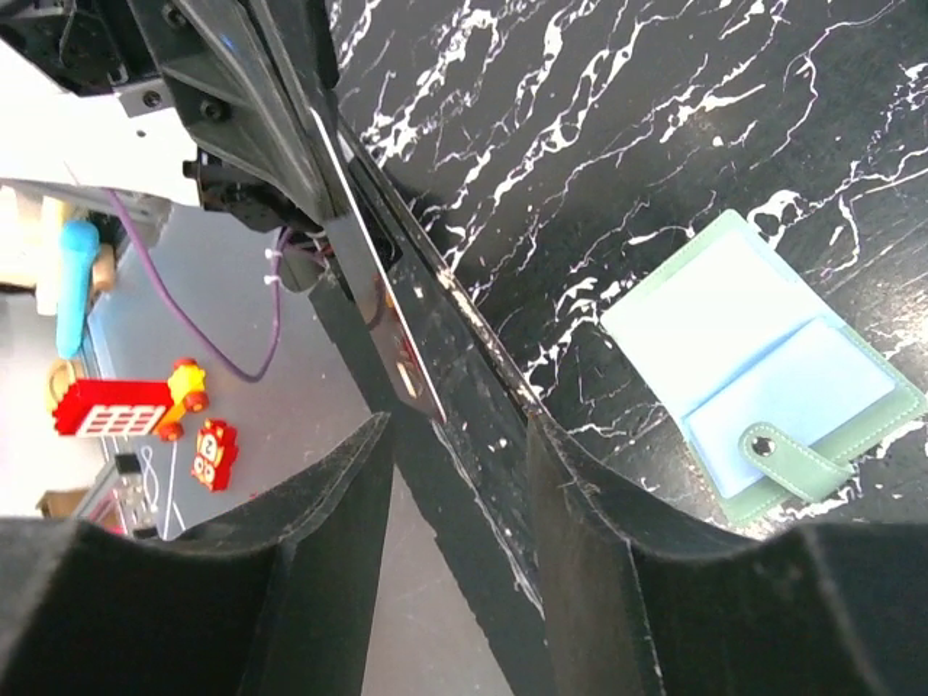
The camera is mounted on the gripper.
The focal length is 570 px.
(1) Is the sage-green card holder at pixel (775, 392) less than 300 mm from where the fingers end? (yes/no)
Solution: Yes
